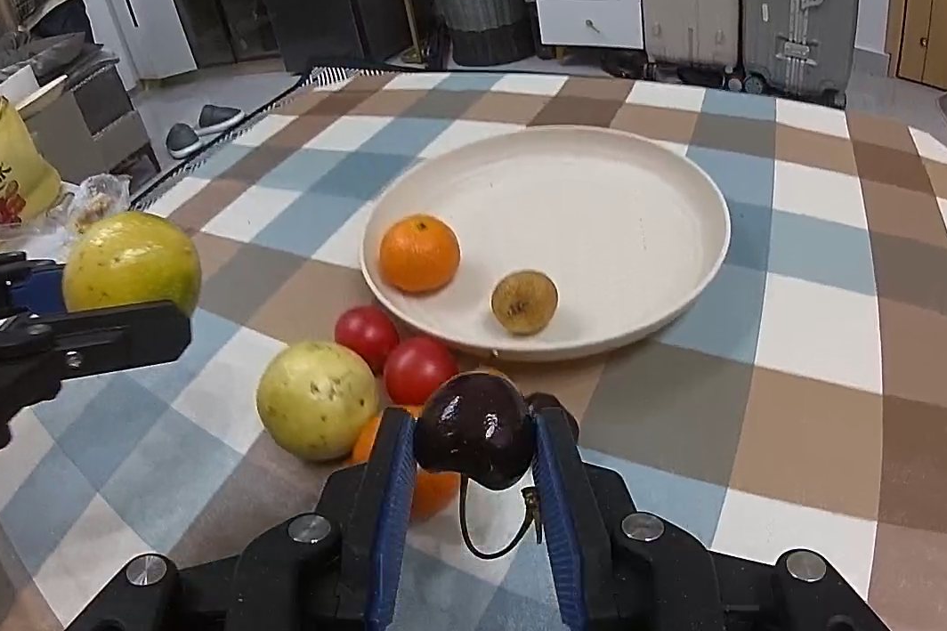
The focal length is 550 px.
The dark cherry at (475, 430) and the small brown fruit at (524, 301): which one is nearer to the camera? The dark cherry.
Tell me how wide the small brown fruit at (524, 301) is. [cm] 3.2 centimeters.
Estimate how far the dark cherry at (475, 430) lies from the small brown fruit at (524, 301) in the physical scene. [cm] 14.6 centimeters.
